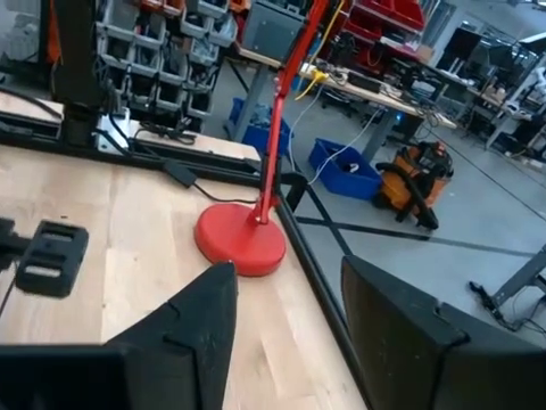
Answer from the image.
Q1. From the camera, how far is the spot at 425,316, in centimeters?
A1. Close to 6.9 centimeters.

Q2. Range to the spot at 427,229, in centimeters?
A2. 278.6 centimeters.

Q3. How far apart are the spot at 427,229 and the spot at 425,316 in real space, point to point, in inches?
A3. Best guess: 115.9 inches.

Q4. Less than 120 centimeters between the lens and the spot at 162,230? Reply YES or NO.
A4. YES

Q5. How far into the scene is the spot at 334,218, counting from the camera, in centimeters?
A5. About 239.8 centimeters.

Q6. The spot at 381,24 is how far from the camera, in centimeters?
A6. About 409.1 centimeters from the camera.

